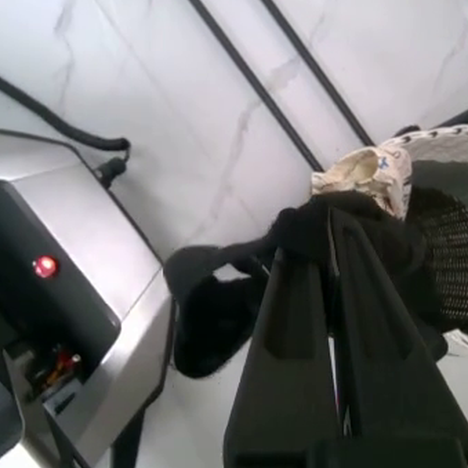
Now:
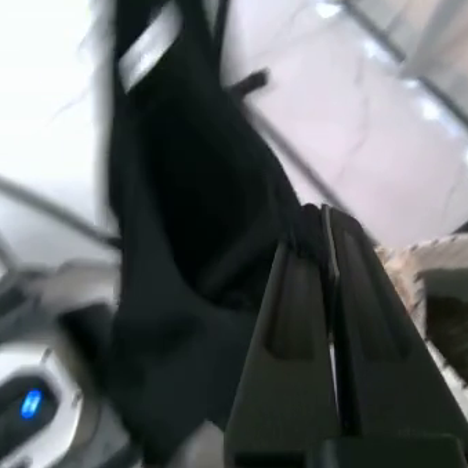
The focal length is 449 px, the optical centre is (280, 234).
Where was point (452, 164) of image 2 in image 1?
[455, 24]
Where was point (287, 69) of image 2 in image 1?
out of view
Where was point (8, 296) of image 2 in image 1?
out of view
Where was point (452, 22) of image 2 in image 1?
out of view
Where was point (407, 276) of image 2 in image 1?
[396, 181]
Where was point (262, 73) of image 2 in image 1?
out of view
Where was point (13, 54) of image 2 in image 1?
out of view
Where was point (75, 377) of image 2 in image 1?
out of view
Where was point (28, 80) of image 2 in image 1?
out of view
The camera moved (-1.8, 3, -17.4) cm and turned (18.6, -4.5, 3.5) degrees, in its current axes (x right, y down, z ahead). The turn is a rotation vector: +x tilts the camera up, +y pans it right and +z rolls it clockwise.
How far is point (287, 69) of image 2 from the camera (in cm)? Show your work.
Match in image 1: out of view, so can't triangulate
Estimated depth ≈ 143.7 cm
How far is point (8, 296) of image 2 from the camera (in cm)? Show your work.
Match in image 1: out of view, so can't triangulate
Estimated depth ≈ 51.2 cm
